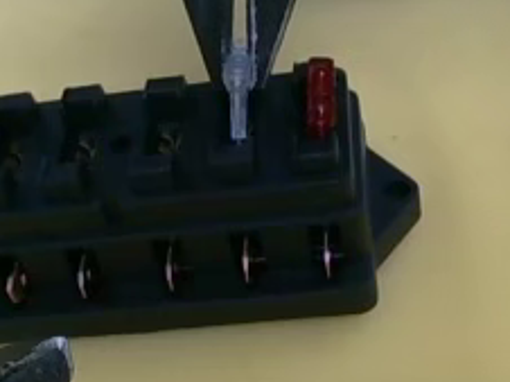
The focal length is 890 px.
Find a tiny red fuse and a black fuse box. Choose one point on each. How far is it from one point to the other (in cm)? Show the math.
Tiny red fuse: at (321, 111), depth ≈ 15.5 cm
Black fuse box: at (91, 213), depth ≈ 15.9 cm
Difference across the image ≈ 4.5 cm
Depth difference = 15.9 - 15.5 = 0.4 cm
Total distance = sqrt(difference across the image^2 + depth difference^2) = sqrt(4.5^2 + 0.4^2) = 4.5 cm
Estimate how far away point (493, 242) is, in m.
0.171
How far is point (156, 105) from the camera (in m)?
0.166
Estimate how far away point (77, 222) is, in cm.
16.1
